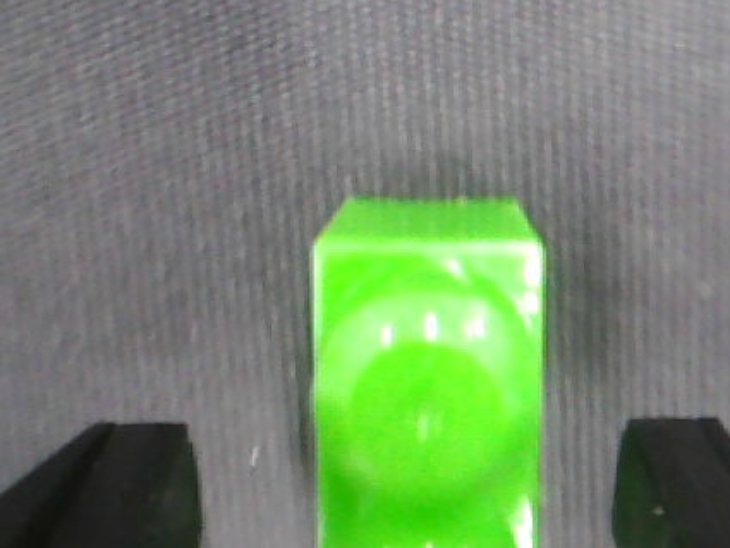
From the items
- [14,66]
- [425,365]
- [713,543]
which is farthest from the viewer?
[14,66]

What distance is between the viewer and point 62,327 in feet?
0.50

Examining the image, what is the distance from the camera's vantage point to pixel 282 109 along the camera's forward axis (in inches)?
5.62

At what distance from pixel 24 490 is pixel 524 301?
0.200 ft

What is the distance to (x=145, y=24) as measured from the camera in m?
0.14

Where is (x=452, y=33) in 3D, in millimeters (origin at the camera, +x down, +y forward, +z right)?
(-40, 140, 15)

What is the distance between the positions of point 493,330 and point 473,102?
2.06 inches

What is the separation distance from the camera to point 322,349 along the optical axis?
0.362 ft

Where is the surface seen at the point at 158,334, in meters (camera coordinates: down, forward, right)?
(0.010, 0.150, -0.036)

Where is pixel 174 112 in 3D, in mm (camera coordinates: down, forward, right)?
(-28, 144, -33)

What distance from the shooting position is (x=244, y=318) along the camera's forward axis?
0.482 ft

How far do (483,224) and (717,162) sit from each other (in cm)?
4.8

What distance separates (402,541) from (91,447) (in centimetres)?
4.1

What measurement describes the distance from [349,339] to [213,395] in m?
0.05

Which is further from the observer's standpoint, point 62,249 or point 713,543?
point 62,249

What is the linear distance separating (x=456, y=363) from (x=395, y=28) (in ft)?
0.21

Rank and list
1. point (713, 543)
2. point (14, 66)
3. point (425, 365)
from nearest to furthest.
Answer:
point (713, 543)
point (425, 365)
point (14, 66)

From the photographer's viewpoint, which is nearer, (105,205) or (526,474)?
(526,474)

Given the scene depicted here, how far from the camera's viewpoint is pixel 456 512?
4.32 inches

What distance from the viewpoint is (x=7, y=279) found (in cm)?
15.1

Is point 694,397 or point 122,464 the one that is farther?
point 694,397

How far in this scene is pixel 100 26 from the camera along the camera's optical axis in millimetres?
141

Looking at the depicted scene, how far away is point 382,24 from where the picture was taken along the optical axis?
0.458ft
